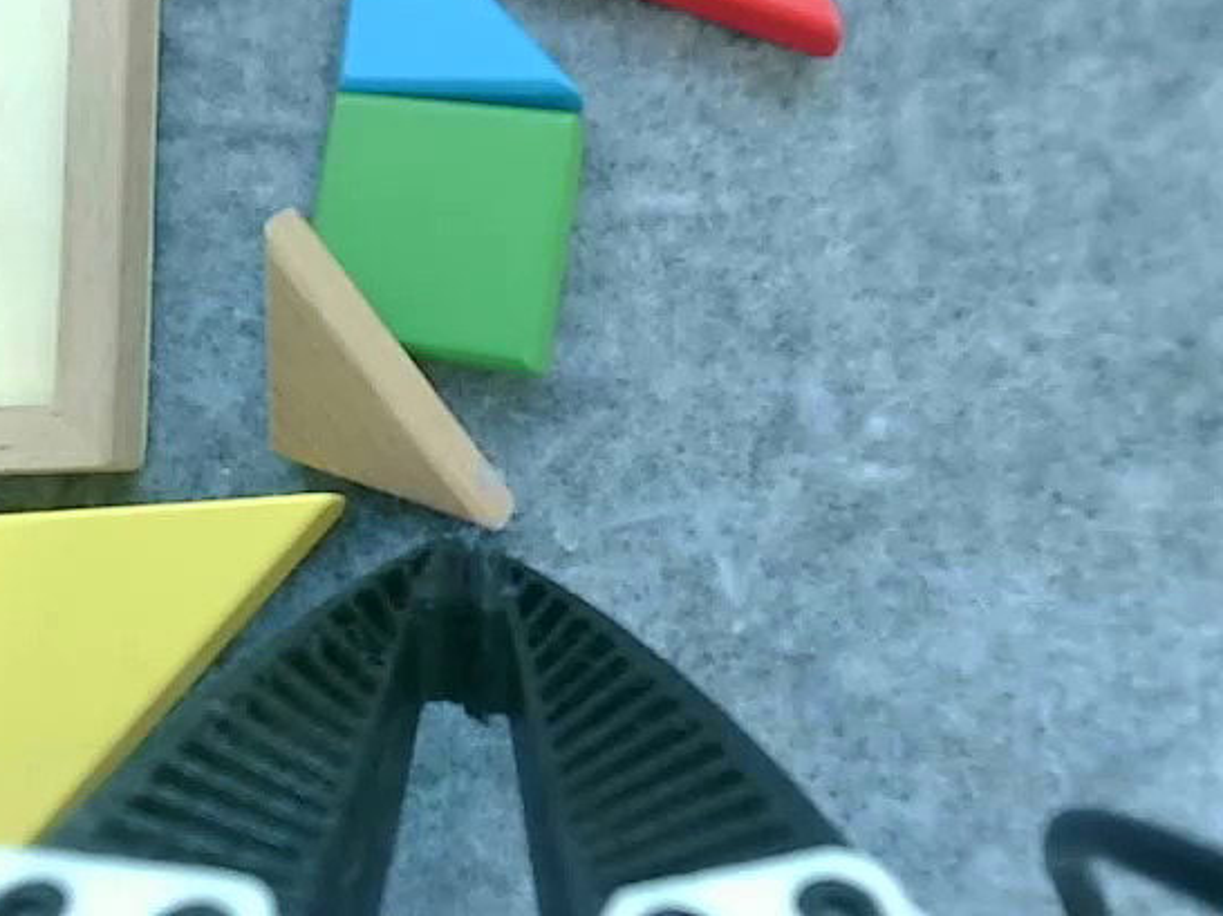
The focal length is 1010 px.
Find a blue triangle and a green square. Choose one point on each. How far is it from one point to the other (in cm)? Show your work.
Blue triangle: at (428, 36), depth ≈ 13.9 cm
Green square: at (444, 198), depth ≈ 13.5 cm
Offset across the image ≈ 2.3 cm
Depth offset = 13.9 − 13.5 = 0.4 cm
Total distance = √(offset across the image² + depth offset²) = √(2.3² + 0.4²) = 2.3 cm
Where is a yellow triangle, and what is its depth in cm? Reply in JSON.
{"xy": [36, 637], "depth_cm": 13.5}
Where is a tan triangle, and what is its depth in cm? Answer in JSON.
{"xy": [359, 413], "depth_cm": 12.8}
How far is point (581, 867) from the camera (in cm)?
8.0
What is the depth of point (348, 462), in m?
0.13
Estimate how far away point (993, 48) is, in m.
0.14
